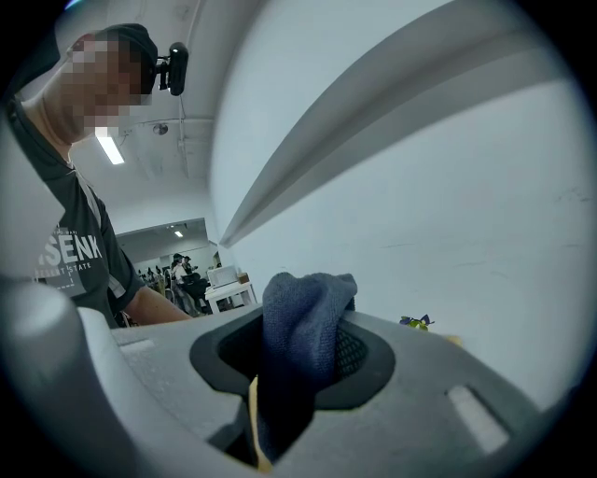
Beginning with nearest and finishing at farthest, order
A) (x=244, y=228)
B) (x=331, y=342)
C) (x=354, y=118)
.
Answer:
1. (x=331, y=342)
2. (x=354, y=118)
3. (x=244, y=228)

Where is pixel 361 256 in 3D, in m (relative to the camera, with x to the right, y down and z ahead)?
(0.227, 0.069, 0.464)

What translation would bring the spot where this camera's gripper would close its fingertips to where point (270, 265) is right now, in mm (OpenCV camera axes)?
(-203, 179, 993)

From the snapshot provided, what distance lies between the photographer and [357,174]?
0.406 meters

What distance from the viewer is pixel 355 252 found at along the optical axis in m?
0.480

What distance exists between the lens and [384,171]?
33.9 centimetres

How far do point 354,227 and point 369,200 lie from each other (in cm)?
10.6

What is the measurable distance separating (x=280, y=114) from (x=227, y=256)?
2649 mm

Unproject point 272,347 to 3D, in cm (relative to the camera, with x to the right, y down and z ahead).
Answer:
(-1.6, 7.4, 7.9)

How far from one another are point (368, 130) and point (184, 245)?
5.413m

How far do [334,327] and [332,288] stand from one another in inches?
0.98

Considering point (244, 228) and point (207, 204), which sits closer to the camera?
point (244, 228)

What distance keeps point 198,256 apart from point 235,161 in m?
4.601

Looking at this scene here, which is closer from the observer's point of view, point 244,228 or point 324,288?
point 324,288

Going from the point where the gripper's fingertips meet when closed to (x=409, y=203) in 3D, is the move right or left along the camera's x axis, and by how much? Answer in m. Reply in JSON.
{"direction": "right", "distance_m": 0.305}

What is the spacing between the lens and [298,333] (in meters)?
0.081

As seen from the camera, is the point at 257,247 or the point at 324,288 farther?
the point at 257,247

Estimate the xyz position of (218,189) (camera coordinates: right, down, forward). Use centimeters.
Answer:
(-91.1, -55.7, 149.2)

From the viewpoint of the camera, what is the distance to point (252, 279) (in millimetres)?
1628

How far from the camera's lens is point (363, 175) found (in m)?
0.394

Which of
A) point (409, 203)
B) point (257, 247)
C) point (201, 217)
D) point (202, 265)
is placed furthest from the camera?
point (202, 265)

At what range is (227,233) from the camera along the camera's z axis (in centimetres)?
173.2

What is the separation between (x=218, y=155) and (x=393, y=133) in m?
1.568

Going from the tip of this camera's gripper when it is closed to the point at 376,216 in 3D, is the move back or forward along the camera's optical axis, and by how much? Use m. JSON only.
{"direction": "forward", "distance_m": 0.287}

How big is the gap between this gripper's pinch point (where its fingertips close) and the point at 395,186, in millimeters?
403

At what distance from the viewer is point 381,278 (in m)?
0.418

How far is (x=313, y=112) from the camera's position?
0.320m
